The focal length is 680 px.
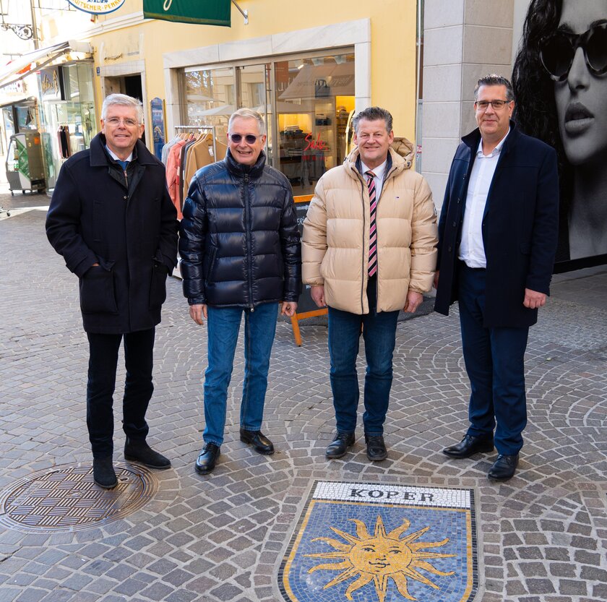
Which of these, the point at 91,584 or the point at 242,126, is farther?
the point at 242,126

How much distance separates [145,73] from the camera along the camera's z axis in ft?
43.9

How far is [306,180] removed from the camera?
10031mm

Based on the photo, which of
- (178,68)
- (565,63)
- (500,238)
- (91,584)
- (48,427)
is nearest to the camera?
(91,584)

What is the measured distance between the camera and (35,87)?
22.1m

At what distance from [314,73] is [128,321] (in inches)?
257

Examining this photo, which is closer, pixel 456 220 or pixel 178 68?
pixel 456 220

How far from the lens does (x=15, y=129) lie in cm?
2489

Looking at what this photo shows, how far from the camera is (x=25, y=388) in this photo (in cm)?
542

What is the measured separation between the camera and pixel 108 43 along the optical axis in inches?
584

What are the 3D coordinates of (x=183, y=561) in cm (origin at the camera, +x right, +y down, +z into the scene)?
(-56, 122, 320)

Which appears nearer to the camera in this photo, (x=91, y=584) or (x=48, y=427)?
(x=91, y=584)

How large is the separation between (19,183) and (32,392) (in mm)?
16949

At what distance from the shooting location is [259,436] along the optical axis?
169 inches

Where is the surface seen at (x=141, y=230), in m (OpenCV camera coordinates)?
(-0.88, -0.38, 3.70)

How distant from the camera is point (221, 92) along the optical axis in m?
11.5

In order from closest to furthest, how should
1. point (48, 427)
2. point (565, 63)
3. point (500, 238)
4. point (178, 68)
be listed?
point (500, 238), point (48, 427), point (565, 63), point (178, 68)

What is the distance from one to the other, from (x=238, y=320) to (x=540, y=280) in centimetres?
173

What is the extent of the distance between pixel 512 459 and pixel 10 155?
800 inches

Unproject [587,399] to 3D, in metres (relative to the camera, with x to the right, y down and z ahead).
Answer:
(2.04, 0.70, 4.89)

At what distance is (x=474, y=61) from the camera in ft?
23.4

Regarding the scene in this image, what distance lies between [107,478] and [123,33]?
12.3 m

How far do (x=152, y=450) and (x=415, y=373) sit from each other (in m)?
2.29
